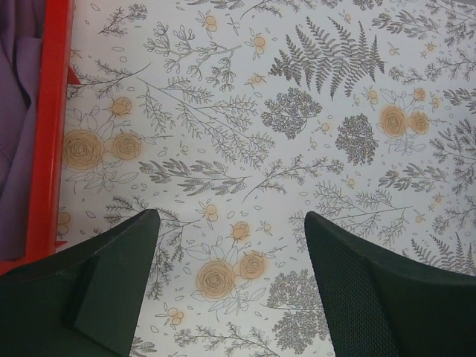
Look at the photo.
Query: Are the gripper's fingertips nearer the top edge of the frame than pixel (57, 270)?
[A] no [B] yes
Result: [B]
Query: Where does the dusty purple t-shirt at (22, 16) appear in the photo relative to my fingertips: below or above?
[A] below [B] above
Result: [B]
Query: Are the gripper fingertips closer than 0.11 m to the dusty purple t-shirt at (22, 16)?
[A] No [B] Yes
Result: [A]
